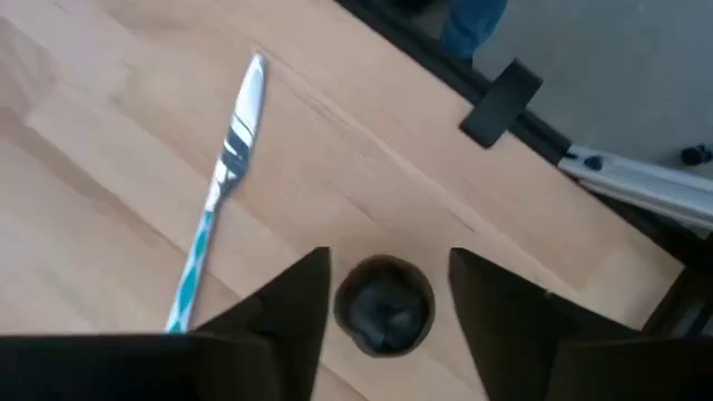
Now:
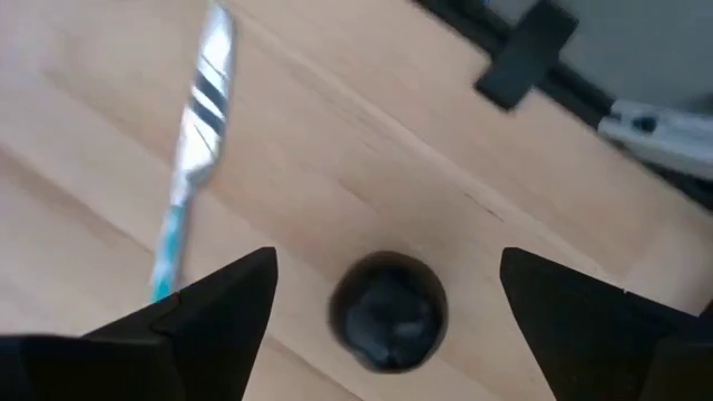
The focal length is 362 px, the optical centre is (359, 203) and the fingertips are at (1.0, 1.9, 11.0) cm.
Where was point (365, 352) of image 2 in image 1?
[365, 336]
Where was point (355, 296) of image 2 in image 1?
[358, 291]
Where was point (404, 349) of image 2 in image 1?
[397, 335]
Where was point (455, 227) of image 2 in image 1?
[440, 239]
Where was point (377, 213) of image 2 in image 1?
[376, 224]
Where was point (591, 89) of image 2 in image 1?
[552, 133]
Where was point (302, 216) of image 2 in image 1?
[313, 224]
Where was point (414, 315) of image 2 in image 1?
[406, 307]
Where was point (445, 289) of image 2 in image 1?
[432, 286]
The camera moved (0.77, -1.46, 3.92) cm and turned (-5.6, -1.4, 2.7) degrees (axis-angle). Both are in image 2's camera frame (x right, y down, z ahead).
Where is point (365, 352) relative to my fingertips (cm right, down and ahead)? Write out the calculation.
Same point in image 1: (365, 336)
Lens distortion: small
With the camera's turn undone = (365, 336) rotated by (5.6, 1.4, -2.7) degrees = (379, 297)
Parallax in y = 297 - 352 = -55 px
Pixels from centre = 297 - 203 = 94 px
Depth = (focal length * move down - pixels from centre * move ahead) / parallax = (362 * (-1.46) - 94 * 3.92) / (-55) = (-528.52 - 368.48) / (-55) = -897 / (-55) = 16.3 cm
Right of the camera = (x - centre x) * depth / focal length = (365 - 359) * 16.3 / 362 = 0.3 cm
Down from the camera = (y - centre y) * depth / focal length = (352 - 203) * 16.3 / 362 = 6.7 cm
Offset = (right, down, depth) - fingertips = (0.3, 6.7, 16.3) - (1.0, 1.9, 11.0) = (-0.7, 4.8, 5.3) cm
If I closed now, would that point be between the fingertips? no
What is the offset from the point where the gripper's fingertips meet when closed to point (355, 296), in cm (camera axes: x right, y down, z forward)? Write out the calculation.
Same point in image 1: (358, 291)
Lens distortion: small
With the camera's turn undone = (358, 291) rotated by (5.6, 1.4, -2.7) degrees = (370, 254)
Parallax in y = 254 - 296 = -42 px
Pixels from centre = 254 - 203 = 51 px
Depth = (focal length * move down - pixels from centre * move ahead) / parallax = (362 * (-1.46) - 51 * 3.92) / (-42) = (-528.52 - 199.92) / (-42) = -728.44 / (-42) = 17.3 cm
Right of the camera = (x - centre x) * depth / focal length = (355 - 359) * 17.3 / 362 = -0.2 cm
Down from the camera = (y - centre y) * depth / focal length = (296 - 203) * 17.3 / 362 = 4.4 cm
Offset = (right, down, depth) - fingertips = (-0.2, 4.4, 17.3) - (1.0, 1.9, 11.0) = (-1.2, 2.5, 6.3) cm
If I closed now, would that point be between the fingertips? no
